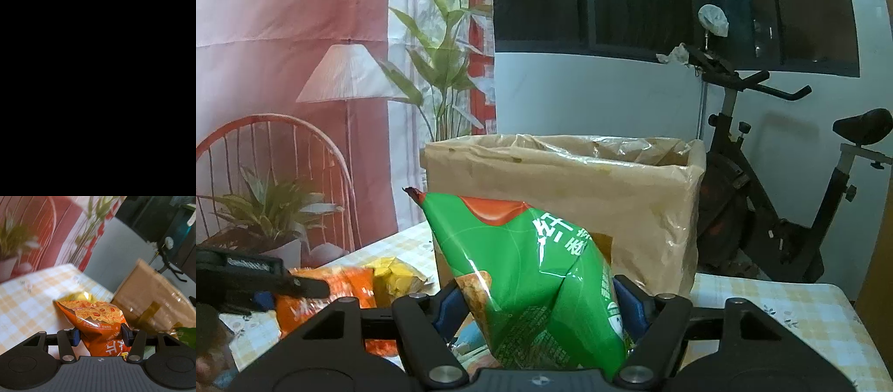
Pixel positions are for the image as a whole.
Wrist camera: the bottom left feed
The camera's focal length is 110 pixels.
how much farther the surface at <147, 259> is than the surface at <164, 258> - 47.0 cm
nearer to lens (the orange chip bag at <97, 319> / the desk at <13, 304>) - the orange chip bag
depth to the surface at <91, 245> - 77.5 cm
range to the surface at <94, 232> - 68.2 cm
